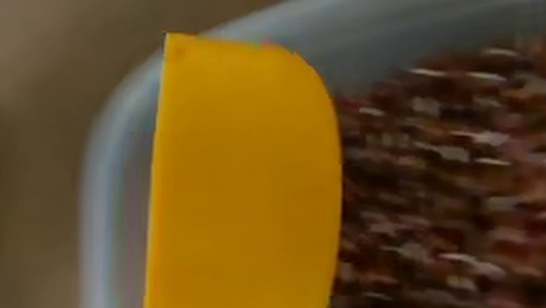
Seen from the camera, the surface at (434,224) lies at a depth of 19.1 cm.
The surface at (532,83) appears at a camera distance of 18.3 cm.
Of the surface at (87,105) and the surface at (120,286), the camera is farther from the surface at (87,105).
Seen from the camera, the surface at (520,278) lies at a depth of 17.7 cm.
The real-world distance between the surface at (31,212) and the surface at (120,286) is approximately 15.0 cm.
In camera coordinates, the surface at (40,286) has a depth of 31.6 cm.
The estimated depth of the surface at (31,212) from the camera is 33.1 cm.
